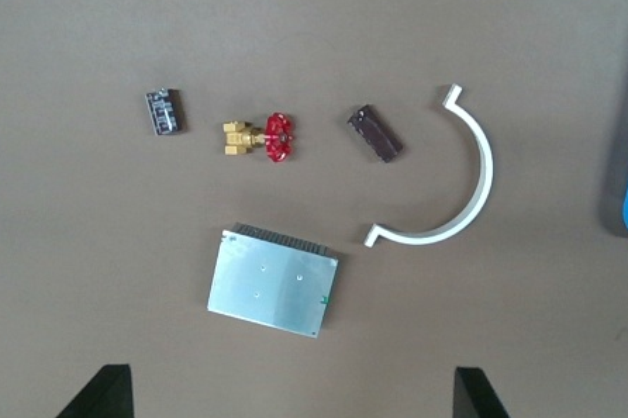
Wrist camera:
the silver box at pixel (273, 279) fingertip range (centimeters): 44.6
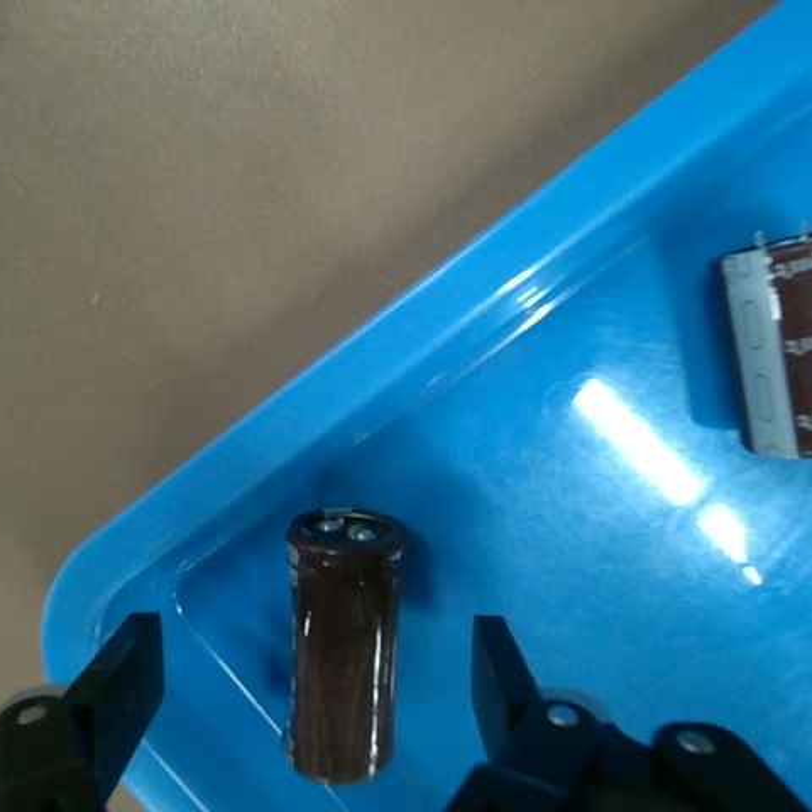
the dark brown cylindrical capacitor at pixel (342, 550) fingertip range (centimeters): 4.0
